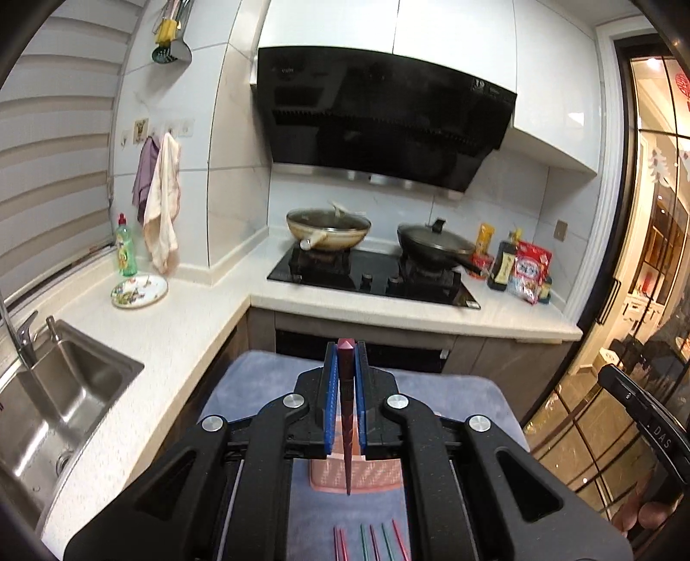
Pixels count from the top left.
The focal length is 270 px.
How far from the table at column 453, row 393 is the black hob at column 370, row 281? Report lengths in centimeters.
46.2 cm
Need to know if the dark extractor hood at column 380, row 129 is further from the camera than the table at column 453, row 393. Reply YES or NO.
YES
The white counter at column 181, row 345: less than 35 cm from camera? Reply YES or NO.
NO
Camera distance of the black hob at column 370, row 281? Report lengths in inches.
35.4 in
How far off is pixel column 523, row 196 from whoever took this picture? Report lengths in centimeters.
113.9 cm
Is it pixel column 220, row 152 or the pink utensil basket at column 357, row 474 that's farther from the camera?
pixel column 220, row 152
